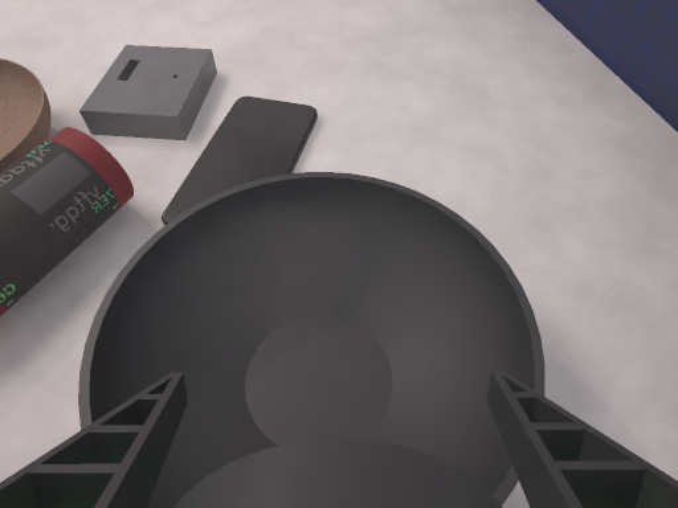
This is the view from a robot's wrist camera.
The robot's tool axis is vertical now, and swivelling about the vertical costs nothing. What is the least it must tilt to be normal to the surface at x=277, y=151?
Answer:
0 deg.
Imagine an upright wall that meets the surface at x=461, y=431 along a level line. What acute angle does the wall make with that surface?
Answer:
47 deg.
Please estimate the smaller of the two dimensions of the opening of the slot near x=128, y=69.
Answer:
0.010m.
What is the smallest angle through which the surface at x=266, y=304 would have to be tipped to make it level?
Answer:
32 deg.
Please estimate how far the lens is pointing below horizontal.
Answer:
53 deg.
